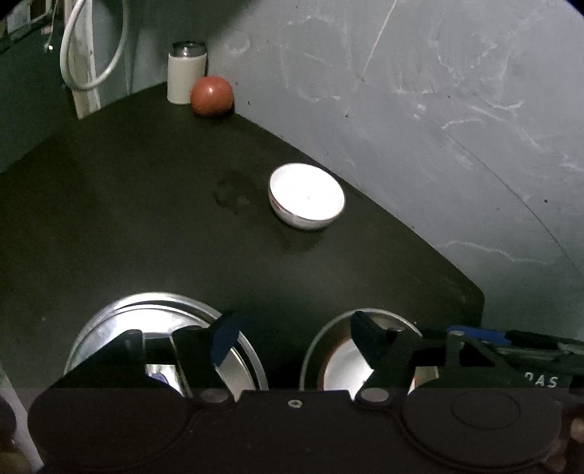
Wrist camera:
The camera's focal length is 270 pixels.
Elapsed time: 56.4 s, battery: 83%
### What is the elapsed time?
The elapsed time is 56.4 s.

### Please verify whether the lens is less than 0.5 m from the point at (321, 34). Return a boolean.
true

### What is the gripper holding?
Nothing

### Where along the depth axis is the white bowl at (307, 199), counting from the camera, in meters? Round it.
0.32 m

### Depth of the desk at (128, 219) from the viewer, in meters? Round it.
0.26 m

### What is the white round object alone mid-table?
Cup

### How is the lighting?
The lighting is fairly dim, with the dark tabletop in shadow.

### What's the distance to the point at (245, 254) from the camera position, in meters? Round it.
0.27 m

